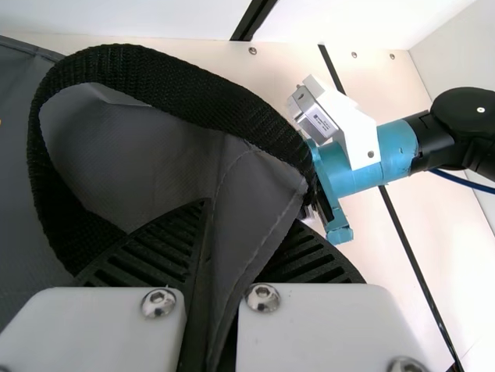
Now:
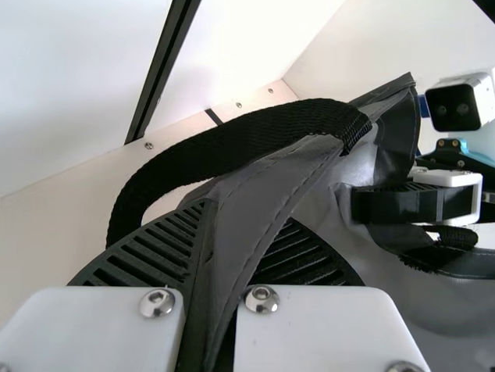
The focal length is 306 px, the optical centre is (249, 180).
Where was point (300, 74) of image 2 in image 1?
[433, 49]
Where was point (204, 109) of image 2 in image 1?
[317, 43]
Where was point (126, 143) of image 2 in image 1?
[231, 39]
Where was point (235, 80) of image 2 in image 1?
[362, 19]
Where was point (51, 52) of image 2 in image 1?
out of view
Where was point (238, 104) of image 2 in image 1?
[353, 53]
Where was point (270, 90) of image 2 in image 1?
[392, 55]
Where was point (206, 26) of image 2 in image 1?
out of view
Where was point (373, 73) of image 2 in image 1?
out of view
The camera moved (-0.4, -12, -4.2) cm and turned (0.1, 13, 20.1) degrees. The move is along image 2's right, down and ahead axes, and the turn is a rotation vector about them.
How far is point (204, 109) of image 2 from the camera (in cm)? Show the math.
Same point in image 1: (317, 43)
Lens distortion: small
With the camera's turn undone = (317, 43) rotated by (-0.1, -13, -20.1) degrees = (197, 42)
Shift in y = 42 - 109 = -67 px
Pixels from centre = 42 - 180 = -138 px
Depth = (focal length * move down - pixels from centre * move ahead) / shift = (306 * (-12) - (-138) * (-4.2)) / (-67) = (-3672 - 579.6) / (-67) = -4251.6 / (-67) = 63.5 cm
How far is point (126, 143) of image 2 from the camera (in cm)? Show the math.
Same point in image 1: (231, 39)
Lens distortion: small
With the camera's turn undone = (231, 39) rotated by (-0.1, -13, -20.1) degrees = (109, 59)
Shift in y = 59 - 143 = -84 px
Pixels from centre = 59 - 180 = -121 px
Depth = (focal length * move down - pixels from centre * move ahead) / shift = (306 * (-12) - (-121) * (-4.2)) / (-84) = (-3672 - 508.2) / (-84) = -4180.2 / (-84) = 49.8 cm
